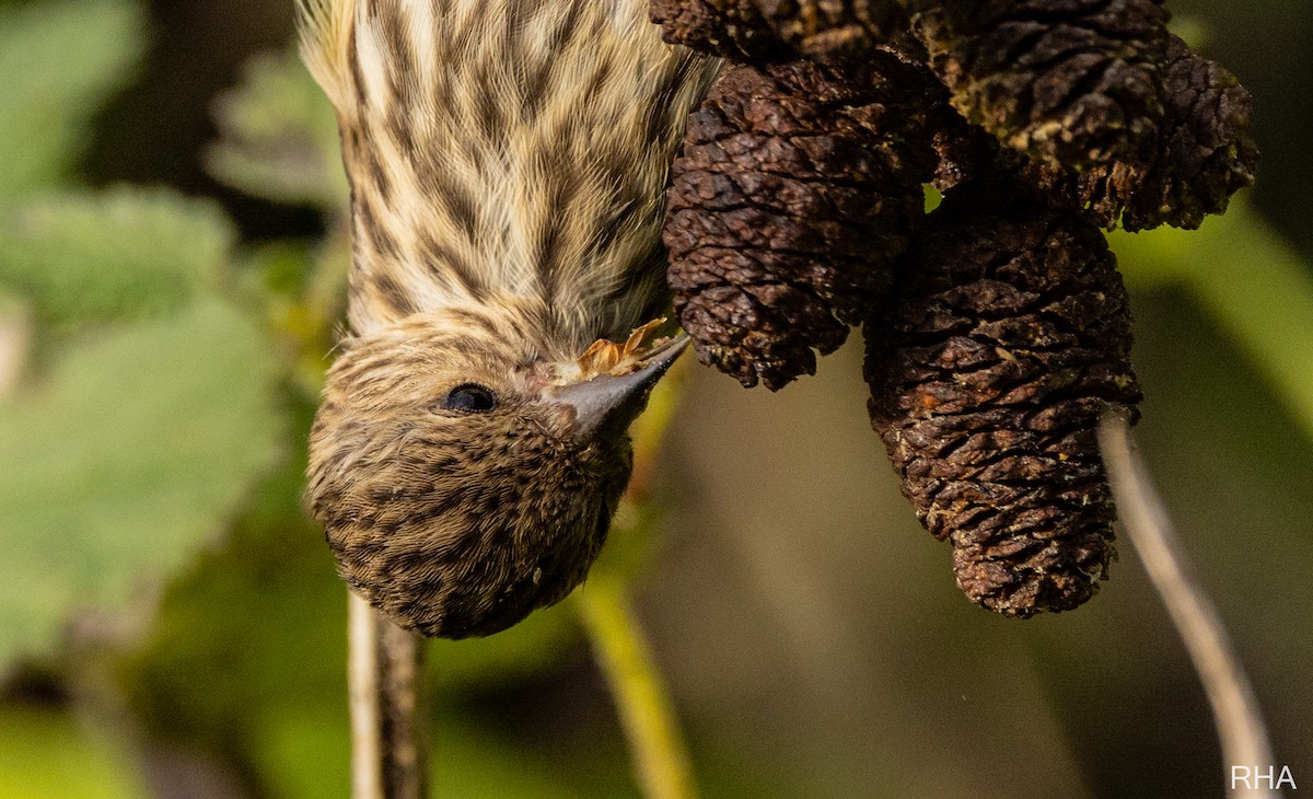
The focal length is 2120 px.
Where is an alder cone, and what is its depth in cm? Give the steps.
Pixel: (1007, 394)
Edges: (984, 182), (1023, 615)
Apparent size = √((1023 - 984)² + (615 - 182)²) = 435 px
Real size ≈ 2.3 cm
Depth = focal length · real size / apparent size = 2120 · 2.3 / 435 = 11.2 cm
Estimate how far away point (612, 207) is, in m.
0.145
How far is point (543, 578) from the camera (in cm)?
13.6
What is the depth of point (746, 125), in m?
0.114
